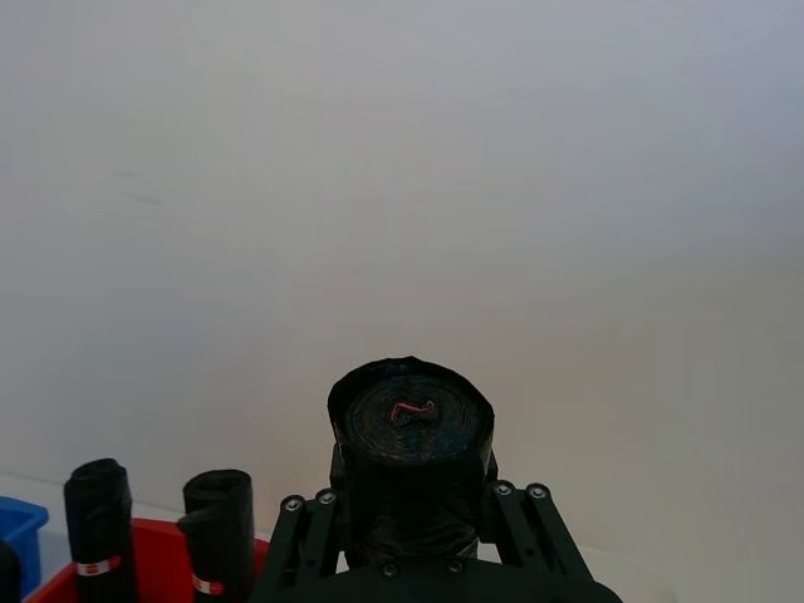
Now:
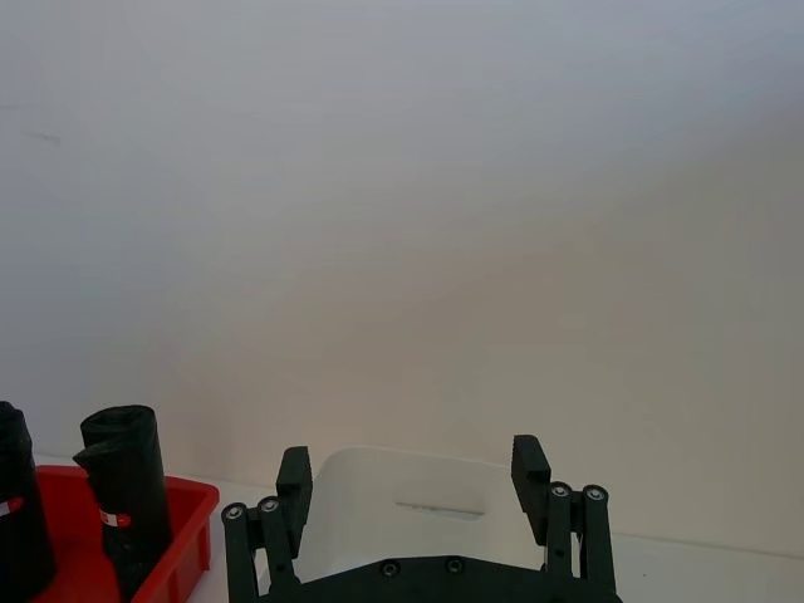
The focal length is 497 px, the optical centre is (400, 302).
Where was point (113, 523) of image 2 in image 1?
[206, 590]
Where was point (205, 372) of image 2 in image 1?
[288, 430]
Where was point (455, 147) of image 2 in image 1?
[554, 217]
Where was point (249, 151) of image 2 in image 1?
[346, 217]
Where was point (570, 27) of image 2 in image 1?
[680, 100]
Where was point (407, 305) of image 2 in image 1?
[498, 374]
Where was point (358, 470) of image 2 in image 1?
hidden
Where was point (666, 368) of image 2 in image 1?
[784, 454]
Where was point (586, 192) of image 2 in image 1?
[693, 265]
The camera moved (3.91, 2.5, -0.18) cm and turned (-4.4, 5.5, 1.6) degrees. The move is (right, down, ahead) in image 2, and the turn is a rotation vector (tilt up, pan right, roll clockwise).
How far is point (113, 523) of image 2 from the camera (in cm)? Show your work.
Match in image 1: (206, 590)
Lens distortion: small
Corrected for the turn = (206, 590) rotated by (4.4, -5.5, -1.6) degrees = (166, 558)
Disparity in x = 166 − 113 = 53 px
Pixels from centre = 166 − 400 = -234 px
Depth = (focal length × move right − pixels from centre × move ahead) / disparity = (497 × 3.91 − (-234) × (-0.18)) / 53 = (1943.27 − 42.12) / 53 = 1901.15 / 53 = 35.9 cm
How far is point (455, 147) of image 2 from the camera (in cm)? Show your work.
Match in image 1: (554, 217)
Lens distortion: small
Corrected for the turn = (554, 217) rotated by (4.4, -5.5, -1.6) degrees = (502, 176)
Disparity in x = 502 − 455 = 47 px
Pixels from centre = 502 − 400 = 102 px
Depth = (focal length × move right − pixels from centre × move ahead) / disparity = (497 × 3.91 − 102 × (-0.18)) / 47 = (1943.27 − (-18.36)) / 47 = 1961.63 / 47 = 41.7 cm
